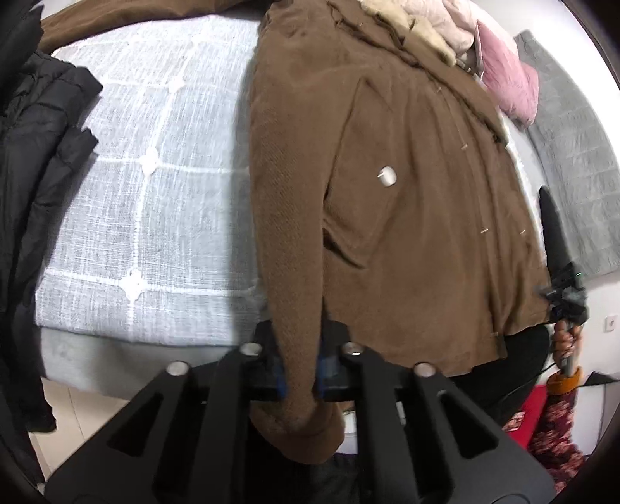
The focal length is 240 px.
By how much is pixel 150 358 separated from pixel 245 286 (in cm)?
6.5

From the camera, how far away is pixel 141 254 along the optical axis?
9.7cm

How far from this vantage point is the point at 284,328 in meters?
0.08

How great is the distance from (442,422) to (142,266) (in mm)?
134

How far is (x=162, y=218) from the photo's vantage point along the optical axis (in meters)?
0.10

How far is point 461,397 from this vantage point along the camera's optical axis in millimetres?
51

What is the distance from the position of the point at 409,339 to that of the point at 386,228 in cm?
7.7

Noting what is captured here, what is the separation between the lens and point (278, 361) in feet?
0.25

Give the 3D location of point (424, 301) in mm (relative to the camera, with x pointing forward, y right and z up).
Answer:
(151, 86, -37)

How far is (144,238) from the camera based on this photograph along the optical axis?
9.9cm

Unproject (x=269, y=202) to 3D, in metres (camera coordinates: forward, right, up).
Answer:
(0.092, -0.013, 0.018)

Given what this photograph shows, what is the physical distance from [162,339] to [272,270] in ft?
0.23

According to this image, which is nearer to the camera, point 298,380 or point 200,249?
point 298,380

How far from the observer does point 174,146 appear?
11.1 cm

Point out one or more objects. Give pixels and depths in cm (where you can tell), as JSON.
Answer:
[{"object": "beige fur collar", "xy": [410, 23]}, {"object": "brown corduroy jacket", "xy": [407, 202], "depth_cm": 16.2}, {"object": "grey-blue checked blanket", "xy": [154, 186], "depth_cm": 10.4}, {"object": "grey cover", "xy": [573, 174]}, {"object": "black padded coat", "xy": [35, 193]}, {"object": "pink pillow", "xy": [511, 81]}]

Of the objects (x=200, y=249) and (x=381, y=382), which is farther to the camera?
(x=200, y=249)

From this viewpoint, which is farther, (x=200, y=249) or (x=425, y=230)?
(x=425, y=230)

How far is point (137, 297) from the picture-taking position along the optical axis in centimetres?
9.4
